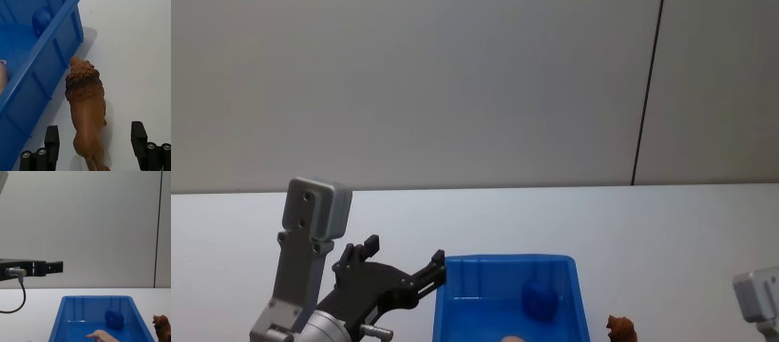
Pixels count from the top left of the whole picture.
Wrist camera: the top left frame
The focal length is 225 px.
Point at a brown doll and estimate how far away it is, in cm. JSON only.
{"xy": [88, 109], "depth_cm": 17.9}
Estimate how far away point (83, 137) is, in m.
0.169
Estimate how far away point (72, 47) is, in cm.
28.5
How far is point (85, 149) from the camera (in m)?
0.167
